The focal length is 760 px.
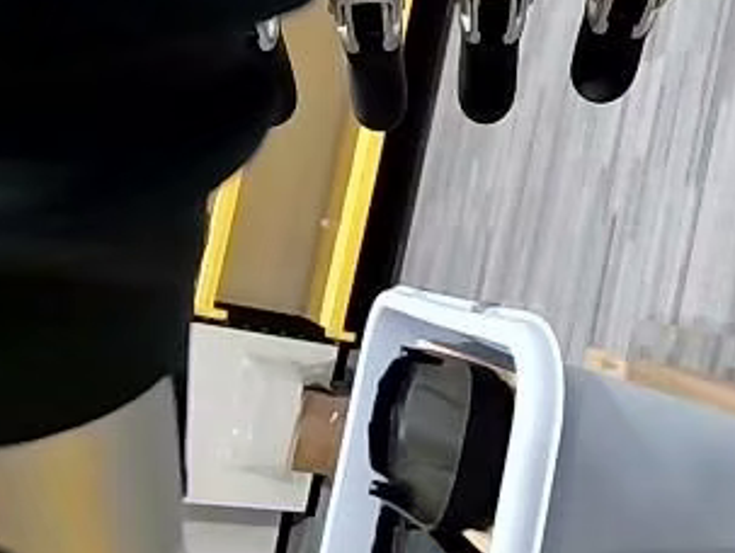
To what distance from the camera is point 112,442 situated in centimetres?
9.8

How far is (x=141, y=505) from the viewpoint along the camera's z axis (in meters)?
0.112

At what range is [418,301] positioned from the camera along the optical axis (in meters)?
0.648

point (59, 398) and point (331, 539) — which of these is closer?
point (59, 398)

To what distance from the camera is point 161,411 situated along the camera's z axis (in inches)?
4.02

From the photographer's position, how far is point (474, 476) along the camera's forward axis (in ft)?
1.720

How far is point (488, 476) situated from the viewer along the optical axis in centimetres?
52.5

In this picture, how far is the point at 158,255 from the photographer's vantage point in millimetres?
81

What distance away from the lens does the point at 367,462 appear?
735 millimetres

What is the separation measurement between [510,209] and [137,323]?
4.645 ft

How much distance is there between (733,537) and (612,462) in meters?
0.113

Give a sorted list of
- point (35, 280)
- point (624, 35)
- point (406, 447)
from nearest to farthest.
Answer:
1. point (35, 280)
2. point (624, 35)
3. point (406, 447)

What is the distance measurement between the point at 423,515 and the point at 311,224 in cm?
154.1

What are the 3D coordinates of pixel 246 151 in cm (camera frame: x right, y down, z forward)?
(-1.2, -1.3, 7.8)

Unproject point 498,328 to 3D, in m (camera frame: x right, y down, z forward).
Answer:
(0.085, 0.034, 0.493)

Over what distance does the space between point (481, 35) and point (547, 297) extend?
1.166 metres

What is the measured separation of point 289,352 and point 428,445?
144.0 centimetres

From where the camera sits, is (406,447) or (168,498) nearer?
(168,498)

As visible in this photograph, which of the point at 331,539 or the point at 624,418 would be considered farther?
the point at 331,539

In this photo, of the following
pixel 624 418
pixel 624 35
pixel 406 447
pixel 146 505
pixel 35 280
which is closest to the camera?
pixel 35 280

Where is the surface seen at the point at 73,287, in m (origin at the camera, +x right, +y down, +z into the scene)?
(-0.028, 0.001, 0.078)

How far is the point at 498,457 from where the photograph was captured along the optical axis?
52.3cm
